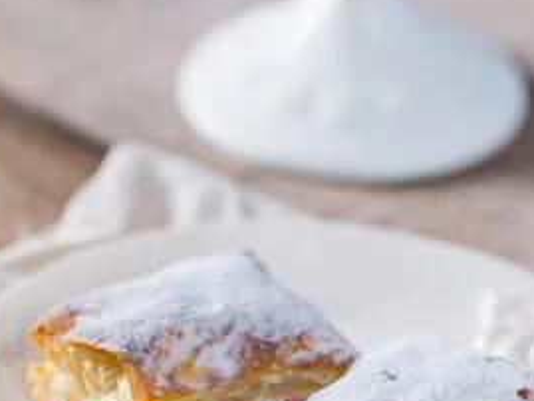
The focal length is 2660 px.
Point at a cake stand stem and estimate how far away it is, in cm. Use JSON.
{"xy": [354, 72], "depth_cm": 93.0}
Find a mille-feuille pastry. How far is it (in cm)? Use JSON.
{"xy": [183, 364], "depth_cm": 69.7}
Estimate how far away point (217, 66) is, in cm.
96.0
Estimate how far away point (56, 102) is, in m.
0.950
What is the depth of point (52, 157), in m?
0.919
